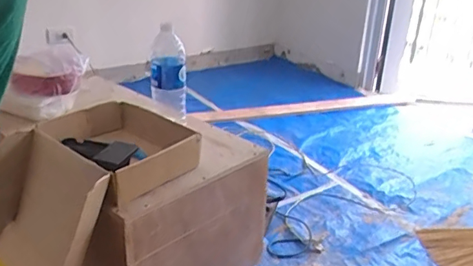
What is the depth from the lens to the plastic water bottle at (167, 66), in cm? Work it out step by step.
Edges: (168, 22), (167, 113)
Actual size across the view ≈ 20.6 cm
Size in the image = sqrt((168 - 167)^2 + (113 - 22)^2) = 91 px
Focal length ≈ 480 px
Distance = focal length * actual size / size in the image = 480 * 20.6 / 91 = 108.7 cm
